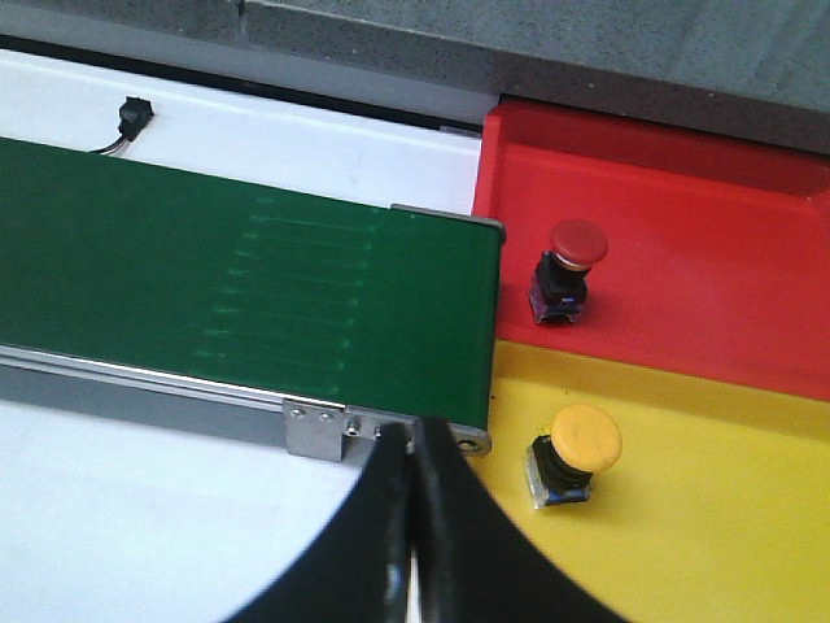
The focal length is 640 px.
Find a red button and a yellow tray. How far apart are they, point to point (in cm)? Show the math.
Red button: at (577, 245), depth ≈ 41.0 cm
Yellow tray: at (700, 560), depth ≈ 37.7 cm
Difference across the image ≈ 19.7 cm
Depth difference = 41.0 - 37.7 = 3.3 cm
Straight-line distance = sqrt(difference across the image^2 + depth difference^2) = sqrt(19.7^2 + 3.3^2) = 20.0 cm
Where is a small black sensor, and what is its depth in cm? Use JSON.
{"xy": [131, 116], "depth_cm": 54.1}
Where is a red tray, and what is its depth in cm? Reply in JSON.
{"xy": [687, 195], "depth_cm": 56.3}
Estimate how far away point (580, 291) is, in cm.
43.5
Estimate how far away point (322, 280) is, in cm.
38.5
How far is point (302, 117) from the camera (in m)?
0.573
